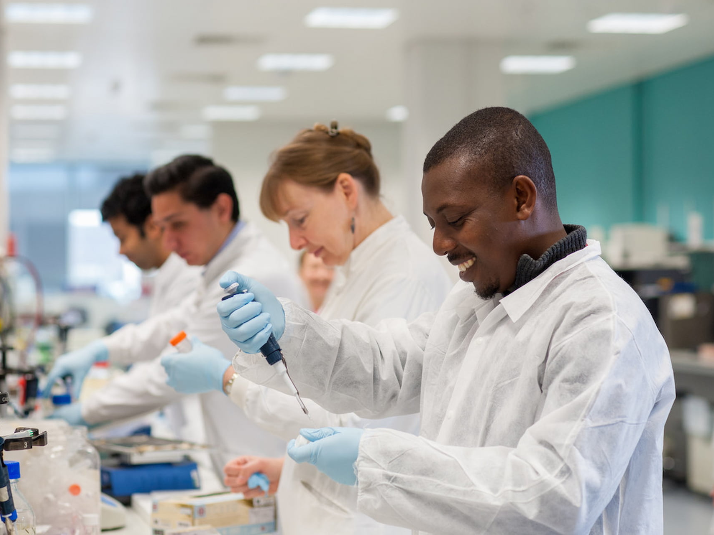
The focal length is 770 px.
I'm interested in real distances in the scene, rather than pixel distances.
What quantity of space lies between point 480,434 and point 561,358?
0.18 m

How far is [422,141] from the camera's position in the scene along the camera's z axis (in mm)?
6310

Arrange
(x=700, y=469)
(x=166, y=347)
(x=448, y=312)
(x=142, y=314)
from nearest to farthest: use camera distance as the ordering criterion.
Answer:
(x=448, y=312)
(x=166, y=347)
(x=700, y=469)
(x=142, y=314)

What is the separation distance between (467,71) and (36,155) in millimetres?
8567

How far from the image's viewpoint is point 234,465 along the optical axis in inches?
67.6

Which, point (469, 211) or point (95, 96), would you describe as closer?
point (469, 211)

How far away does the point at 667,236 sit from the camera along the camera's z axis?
6.83 metres

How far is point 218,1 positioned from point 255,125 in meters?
4.66

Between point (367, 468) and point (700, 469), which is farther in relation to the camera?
point (700, 469)

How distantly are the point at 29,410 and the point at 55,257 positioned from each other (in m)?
11.9

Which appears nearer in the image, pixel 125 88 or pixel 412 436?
pixel 412 436

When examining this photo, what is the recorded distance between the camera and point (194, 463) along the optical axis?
6.79 ft

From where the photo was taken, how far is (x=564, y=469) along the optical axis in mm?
930

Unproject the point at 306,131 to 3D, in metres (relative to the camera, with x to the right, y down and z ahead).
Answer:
(-0.12, -0.33, 1.87)

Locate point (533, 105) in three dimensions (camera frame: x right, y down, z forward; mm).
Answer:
(2003, -1841, 8748)

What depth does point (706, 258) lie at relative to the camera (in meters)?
6.34

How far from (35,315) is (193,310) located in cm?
410

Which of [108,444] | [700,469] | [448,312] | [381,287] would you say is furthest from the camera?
[700,469]

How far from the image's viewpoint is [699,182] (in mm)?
6907

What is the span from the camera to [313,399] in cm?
136

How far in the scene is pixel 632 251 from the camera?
6.60 metres

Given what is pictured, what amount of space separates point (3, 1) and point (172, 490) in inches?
164

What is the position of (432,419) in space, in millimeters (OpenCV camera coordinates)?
(123, 249, 1253)
